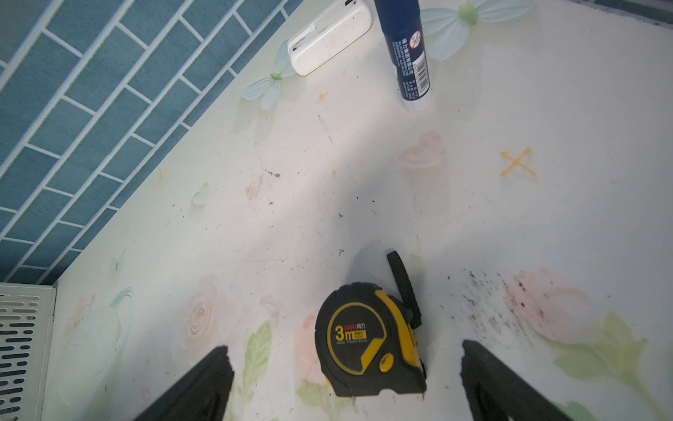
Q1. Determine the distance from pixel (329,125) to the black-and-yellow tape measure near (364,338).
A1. 20.4 cm

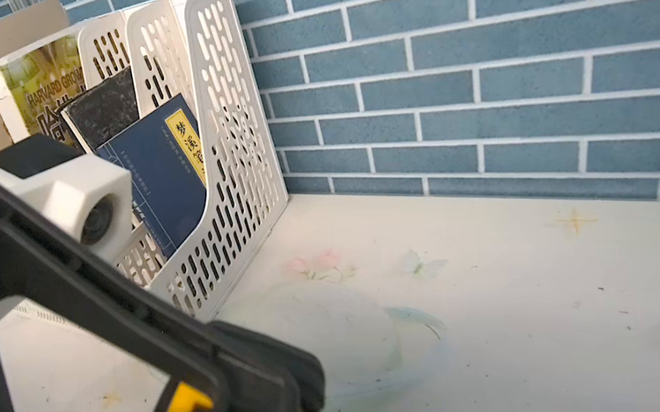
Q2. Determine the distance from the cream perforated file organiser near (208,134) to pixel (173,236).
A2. 10.5 cm

